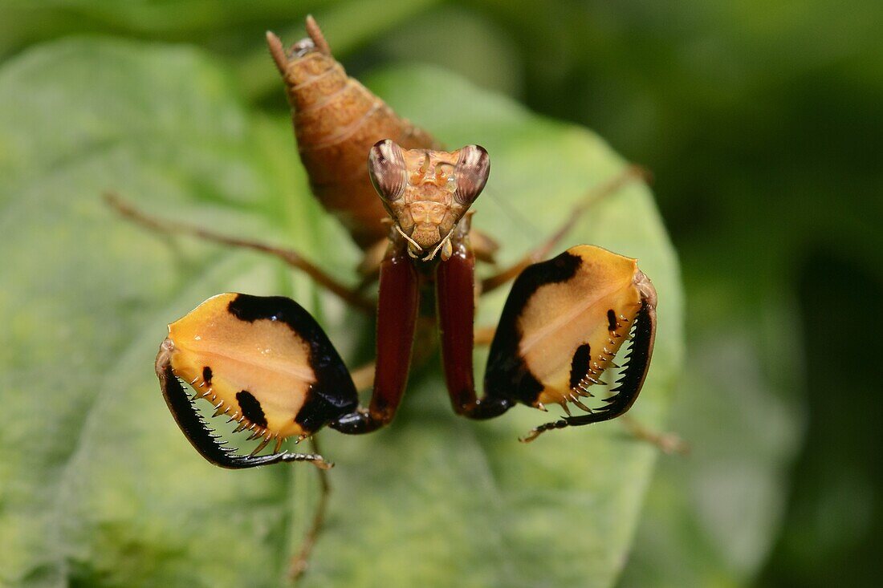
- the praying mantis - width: 1.8 centimetres
